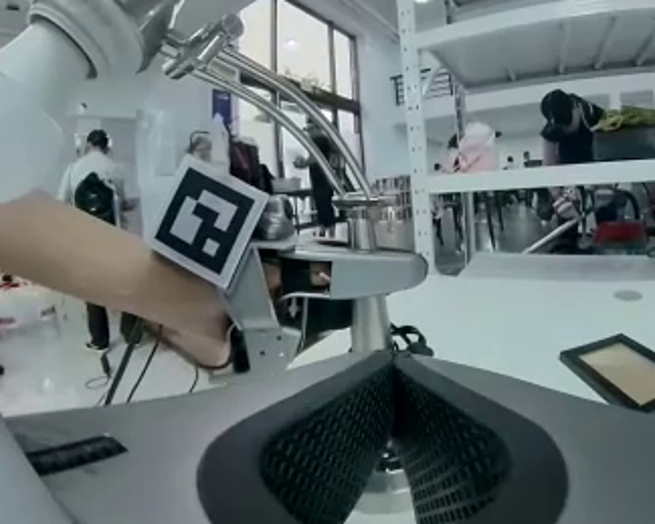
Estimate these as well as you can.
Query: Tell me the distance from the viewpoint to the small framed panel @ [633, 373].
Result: Approx. 9.7 inches
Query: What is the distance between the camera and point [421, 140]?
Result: Approx. 28.9 inches
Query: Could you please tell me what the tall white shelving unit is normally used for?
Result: Storing things
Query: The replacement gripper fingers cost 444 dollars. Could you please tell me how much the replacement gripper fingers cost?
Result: 444 dollars
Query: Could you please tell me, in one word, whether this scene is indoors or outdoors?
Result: Indoors
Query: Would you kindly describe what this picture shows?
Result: A gripper with dark textured fingers is seen close up over a white surface, with a person's arm, a black-and-white square marker, curved metal tubes, shelving and several people in the background.
